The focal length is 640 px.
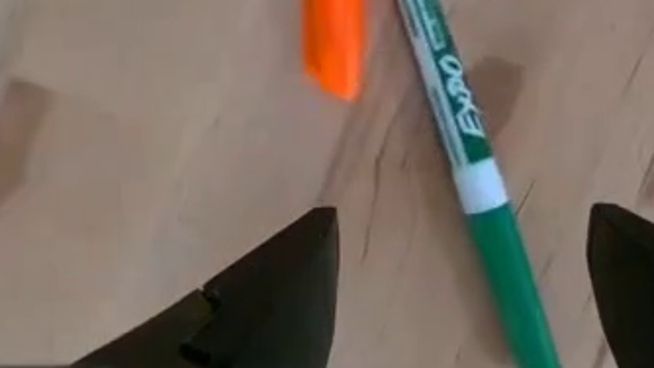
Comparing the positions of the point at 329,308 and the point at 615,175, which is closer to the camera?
the point at 329,308

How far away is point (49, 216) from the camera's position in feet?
0.55

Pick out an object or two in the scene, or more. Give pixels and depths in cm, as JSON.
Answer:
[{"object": "green marker", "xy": [459, 153], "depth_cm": 15.0}]

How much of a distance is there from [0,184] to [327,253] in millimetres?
107

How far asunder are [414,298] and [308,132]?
50mm

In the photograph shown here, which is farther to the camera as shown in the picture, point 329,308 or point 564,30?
point 564,30

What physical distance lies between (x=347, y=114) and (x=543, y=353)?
3.00 inches

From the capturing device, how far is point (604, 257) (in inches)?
3.75

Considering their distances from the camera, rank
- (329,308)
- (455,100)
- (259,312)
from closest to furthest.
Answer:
(259,312)
(329,308)
(455,100)

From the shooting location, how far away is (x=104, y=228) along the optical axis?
166mm

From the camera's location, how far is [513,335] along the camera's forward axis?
0.16m

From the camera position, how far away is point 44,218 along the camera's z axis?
0.17m

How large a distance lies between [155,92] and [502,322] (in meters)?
0.10

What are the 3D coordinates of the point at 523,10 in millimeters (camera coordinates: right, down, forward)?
(51, -45, 156)

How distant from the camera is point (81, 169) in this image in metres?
0.17

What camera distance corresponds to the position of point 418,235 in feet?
0.53

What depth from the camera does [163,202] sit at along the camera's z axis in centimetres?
16.5

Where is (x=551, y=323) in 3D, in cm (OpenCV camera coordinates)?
(5.7, 3.6, 16.0)
